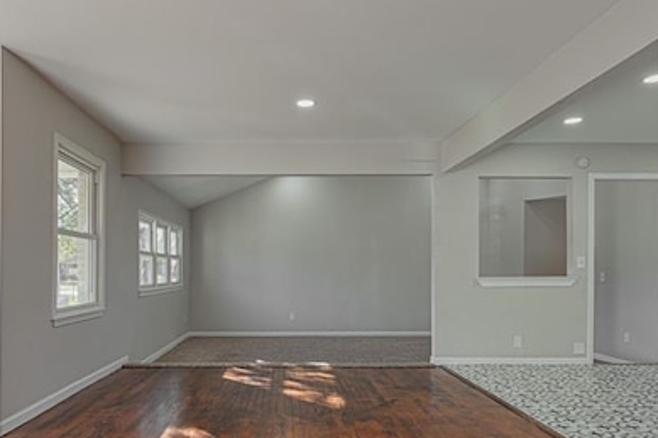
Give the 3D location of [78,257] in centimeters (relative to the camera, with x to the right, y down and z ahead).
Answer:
(-222, 35, 463)

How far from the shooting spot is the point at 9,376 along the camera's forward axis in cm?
320

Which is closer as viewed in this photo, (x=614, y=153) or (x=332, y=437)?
(x=332, y=437)

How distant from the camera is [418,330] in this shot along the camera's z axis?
388 inches

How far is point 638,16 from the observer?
2.82m

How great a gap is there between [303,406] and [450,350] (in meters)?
2.53

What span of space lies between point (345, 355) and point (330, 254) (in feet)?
9.46

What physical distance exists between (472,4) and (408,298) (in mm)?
7417

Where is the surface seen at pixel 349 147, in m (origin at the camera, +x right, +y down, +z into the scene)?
(0.20, -0.74, 5.95)

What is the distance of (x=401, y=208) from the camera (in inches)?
397

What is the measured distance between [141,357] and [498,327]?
4.18m

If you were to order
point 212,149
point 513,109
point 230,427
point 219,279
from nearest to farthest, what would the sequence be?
point 230,427 → point 513,109 → point 212,149 → point 219,279

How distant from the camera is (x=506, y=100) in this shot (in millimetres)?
4375

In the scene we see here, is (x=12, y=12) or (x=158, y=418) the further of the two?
(x=158, y=418)

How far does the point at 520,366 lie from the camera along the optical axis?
589 centimetres

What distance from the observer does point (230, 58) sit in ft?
11.6

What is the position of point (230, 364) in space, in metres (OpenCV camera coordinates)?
(-1.09, 1.61, 5.79)

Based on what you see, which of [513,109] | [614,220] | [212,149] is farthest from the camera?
[614,220]

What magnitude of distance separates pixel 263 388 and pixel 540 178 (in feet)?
12.6

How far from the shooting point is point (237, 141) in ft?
19.0

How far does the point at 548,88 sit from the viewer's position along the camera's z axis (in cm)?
369

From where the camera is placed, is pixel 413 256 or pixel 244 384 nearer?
pixel 244 384

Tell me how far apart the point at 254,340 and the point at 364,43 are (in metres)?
6.47
